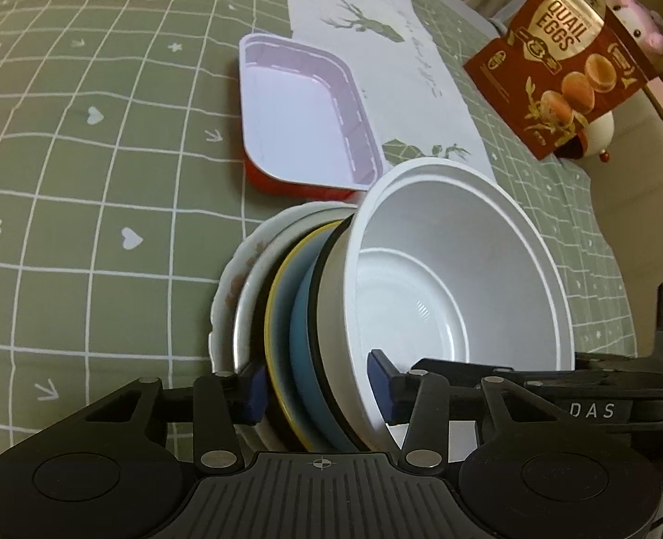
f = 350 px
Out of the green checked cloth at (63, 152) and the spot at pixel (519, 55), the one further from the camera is the spot at pixel (519, 55).
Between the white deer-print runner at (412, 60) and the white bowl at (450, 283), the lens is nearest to the white bowl.
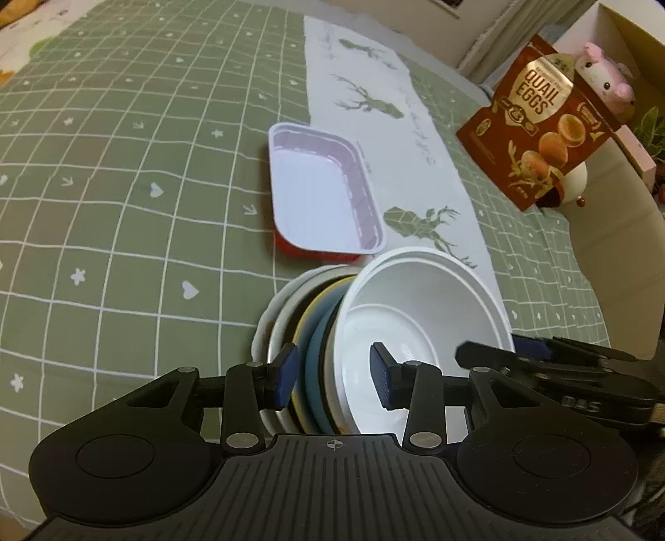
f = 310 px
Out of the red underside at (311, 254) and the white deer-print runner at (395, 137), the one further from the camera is the white deer-print runner.
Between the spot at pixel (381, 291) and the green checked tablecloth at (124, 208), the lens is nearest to the spot at pixel (381, 291).
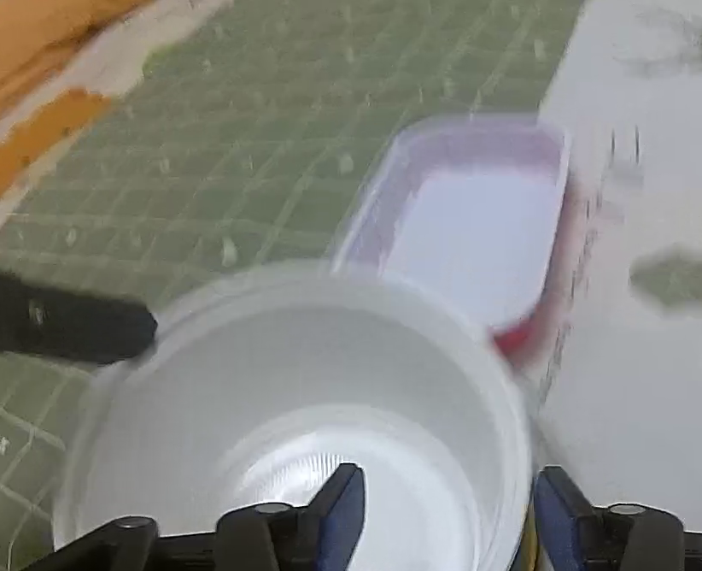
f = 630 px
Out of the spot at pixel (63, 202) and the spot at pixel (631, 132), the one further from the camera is the spot at pixel (63, 202).
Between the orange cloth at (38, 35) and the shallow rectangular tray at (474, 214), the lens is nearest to the shallow rectangular tray.
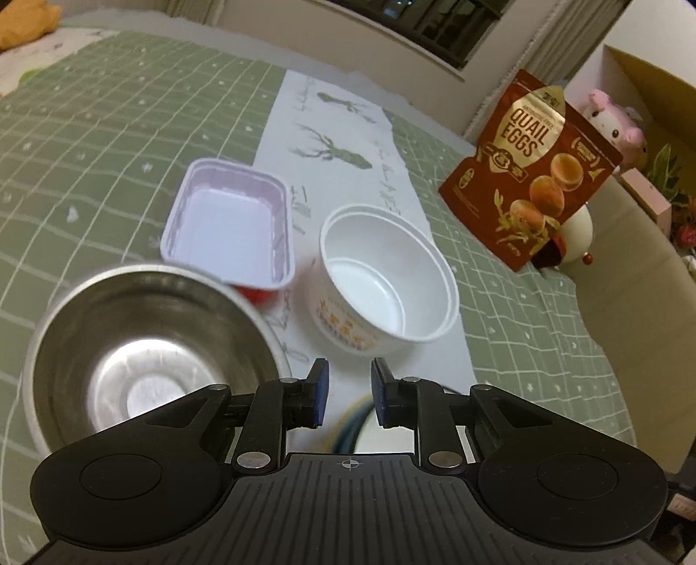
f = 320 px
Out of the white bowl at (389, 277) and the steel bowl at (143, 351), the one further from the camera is the white bowl.
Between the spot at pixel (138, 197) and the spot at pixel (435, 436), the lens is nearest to the spot at pixel (435, 436).
